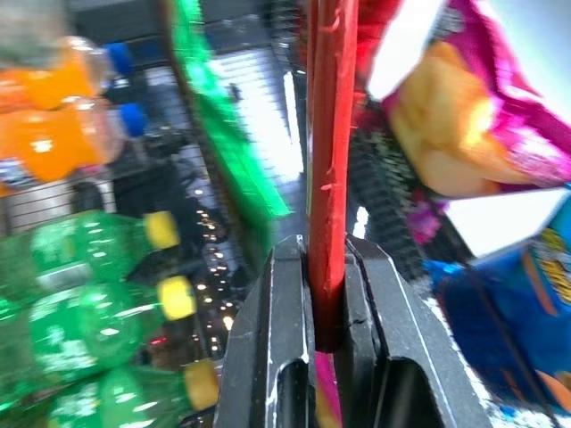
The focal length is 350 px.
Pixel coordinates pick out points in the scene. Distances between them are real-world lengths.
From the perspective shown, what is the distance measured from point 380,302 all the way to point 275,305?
0.79 inches

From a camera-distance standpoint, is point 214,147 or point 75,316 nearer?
point 214,147

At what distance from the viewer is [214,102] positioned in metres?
0.168

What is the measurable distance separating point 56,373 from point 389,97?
28.2cm

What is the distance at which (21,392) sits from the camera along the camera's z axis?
21.2 cm

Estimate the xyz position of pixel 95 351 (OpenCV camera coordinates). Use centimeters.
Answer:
(-11.4, 8.5, 21.1)

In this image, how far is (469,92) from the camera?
191 millimetres

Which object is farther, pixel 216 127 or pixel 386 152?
pixel 386 152

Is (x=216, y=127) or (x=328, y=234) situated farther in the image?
(x=216, y=127)

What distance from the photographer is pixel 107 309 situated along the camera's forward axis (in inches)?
8.77

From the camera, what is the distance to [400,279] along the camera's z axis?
2.88 inches

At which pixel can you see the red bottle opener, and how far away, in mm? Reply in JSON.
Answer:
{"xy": [332, 178], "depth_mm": 61}

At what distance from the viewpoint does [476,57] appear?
0.189 metres

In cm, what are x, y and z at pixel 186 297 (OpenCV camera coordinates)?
(-6.4, 5.7, 23.6)

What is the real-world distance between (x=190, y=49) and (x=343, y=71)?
0.137 metres

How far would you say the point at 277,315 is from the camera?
6.5cm

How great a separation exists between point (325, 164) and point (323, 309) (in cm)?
3.1

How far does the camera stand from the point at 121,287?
240 mm
